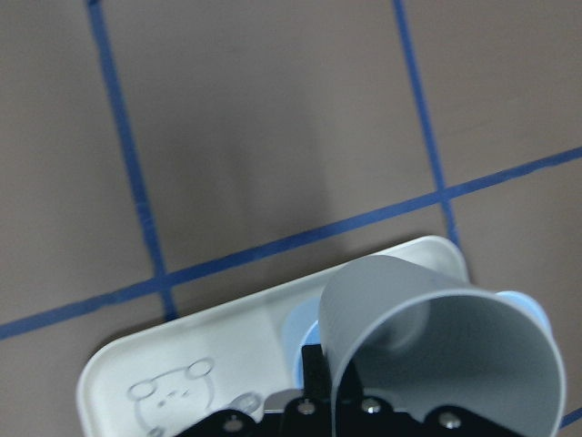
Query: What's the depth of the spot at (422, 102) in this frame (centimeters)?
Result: 36 cm.
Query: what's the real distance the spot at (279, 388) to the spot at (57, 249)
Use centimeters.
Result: 19 cm.
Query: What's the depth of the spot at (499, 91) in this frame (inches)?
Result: 15 in.
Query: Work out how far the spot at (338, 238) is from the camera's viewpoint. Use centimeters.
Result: 34 cm.
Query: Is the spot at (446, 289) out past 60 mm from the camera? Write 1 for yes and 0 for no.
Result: 1
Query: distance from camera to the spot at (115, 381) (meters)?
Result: 0.29 m.
